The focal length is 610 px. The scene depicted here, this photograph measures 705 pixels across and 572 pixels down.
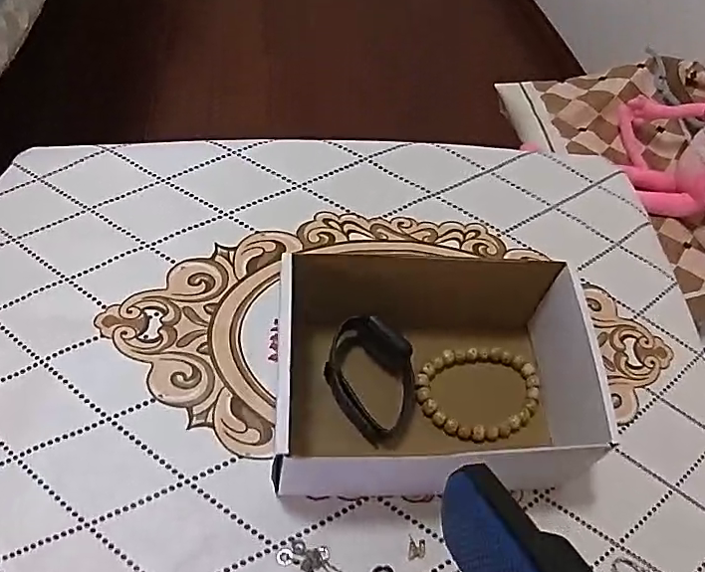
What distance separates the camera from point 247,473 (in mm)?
336

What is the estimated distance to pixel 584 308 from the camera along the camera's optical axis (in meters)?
0.345

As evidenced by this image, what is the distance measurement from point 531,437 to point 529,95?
73.6 centimetres

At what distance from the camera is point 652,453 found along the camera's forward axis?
0.375 m

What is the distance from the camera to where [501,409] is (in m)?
0.377

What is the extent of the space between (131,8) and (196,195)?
127.5 cm

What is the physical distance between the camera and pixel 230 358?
0.377 m

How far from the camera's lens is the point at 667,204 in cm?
83.7

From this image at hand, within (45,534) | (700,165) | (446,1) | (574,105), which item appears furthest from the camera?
(446,1)

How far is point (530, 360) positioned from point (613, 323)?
88 millimetres

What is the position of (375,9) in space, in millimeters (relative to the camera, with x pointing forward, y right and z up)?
(1530, 95, 734)

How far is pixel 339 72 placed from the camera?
4.374 ft

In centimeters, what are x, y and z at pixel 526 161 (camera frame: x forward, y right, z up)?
(52.4, 15.8, 10.8)

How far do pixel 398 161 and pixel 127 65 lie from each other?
1.031 m

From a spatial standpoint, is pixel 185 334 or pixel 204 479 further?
pixel 185 334

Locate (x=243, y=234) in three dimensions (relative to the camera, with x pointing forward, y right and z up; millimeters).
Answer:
(438, -79, 38)

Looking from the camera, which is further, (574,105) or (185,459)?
(574,105)

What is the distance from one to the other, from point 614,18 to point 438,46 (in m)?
0.471

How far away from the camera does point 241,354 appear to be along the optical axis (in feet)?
1.246

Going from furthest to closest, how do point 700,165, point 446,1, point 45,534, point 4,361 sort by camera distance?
point 446,1 → point 700,165 → point 4,361 → point 45,534

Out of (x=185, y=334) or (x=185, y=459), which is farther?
(x=185, y=334)

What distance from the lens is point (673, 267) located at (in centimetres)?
78.4

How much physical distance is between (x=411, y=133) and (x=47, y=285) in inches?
37.91
